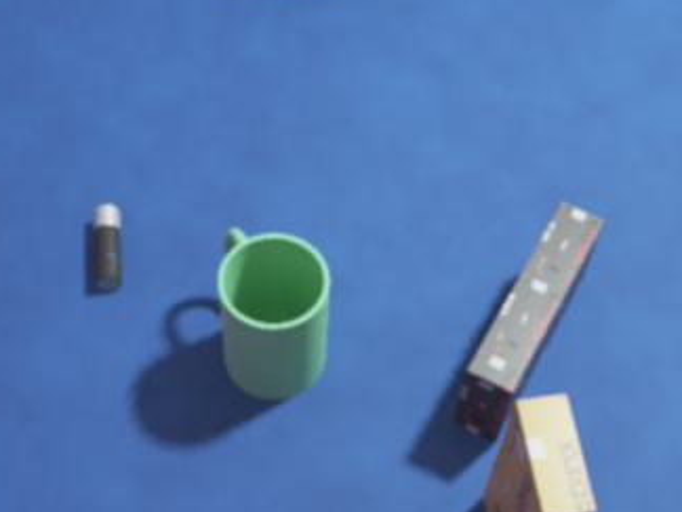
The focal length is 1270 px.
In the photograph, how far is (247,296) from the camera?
3.250ft

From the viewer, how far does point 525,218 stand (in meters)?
1.091

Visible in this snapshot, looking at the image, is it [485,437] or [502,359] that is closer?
[502,359]

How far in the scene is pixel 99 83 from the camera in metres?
1.152

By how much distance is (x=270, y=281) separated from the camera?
98.6cm

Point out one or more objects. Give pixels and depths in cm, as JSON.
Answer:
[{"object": "mug", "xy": [272, 296], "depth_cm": 100.5}, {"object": "box", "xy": [537, 498], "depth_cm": 78.0}, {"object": "battery", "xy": [108, 249], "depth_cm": 103.3}]

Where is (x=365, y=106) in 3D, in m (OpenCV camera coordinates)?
(0.022, -0.133, 1.150)

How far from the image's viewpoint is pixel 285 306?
3.337 feet

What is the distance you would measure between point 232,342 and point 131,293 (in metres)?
0.135

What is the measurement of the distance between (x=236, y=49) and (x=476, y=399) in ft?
1.405

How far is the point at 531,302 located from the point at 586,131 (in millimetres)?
260

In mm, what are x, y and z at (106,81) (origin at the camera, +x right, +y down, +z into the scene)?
(-208, -154, 1154)

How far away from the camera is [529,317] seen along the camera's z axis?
3.072 ft

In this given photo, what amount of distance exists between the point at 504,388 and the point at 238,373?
20.8cm

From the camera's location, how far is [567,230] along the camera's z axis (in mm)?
979

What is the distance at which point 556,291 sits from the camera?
94.9 cm
